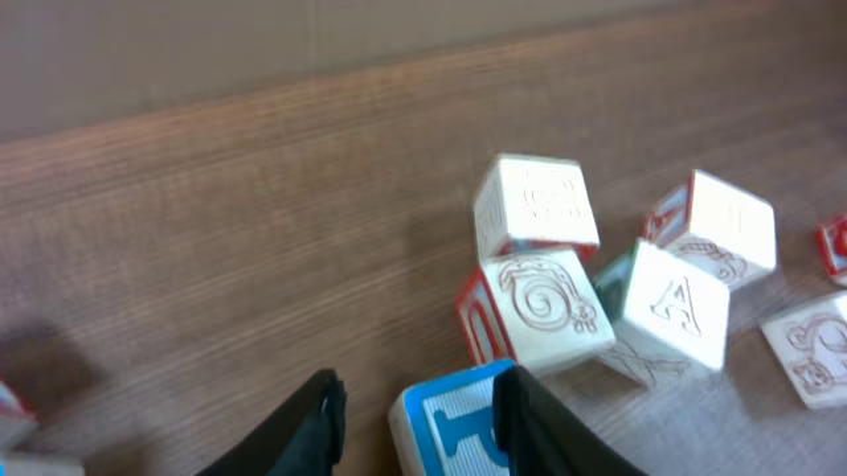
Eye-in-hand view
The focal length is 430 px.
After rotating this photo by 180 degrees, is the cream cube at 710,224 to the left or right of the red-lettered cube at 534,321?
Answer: left
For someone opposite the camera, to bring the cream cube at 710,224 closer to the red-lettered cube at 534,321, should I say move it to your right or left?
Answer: right
